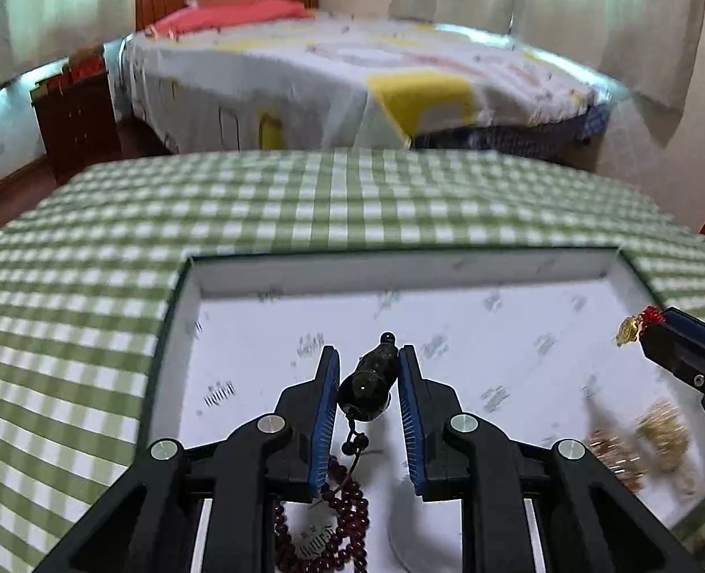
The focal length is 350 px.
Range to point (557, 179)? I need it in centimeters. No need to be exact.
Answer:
About 42 cm.
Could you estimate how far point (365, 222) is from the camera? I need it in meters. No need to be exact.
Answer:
I'd say 0.29 m.
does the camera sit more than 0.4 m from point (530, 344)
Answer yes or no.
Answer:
no
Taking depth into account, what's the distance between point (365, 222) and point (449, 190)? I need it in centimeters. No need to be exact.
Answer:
That's roughly 10 cm.
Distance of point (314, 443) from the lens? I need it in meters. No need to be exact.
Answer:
Looks like 0.07 m.
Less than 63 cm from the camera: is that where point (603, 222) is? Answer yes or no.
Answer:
yes
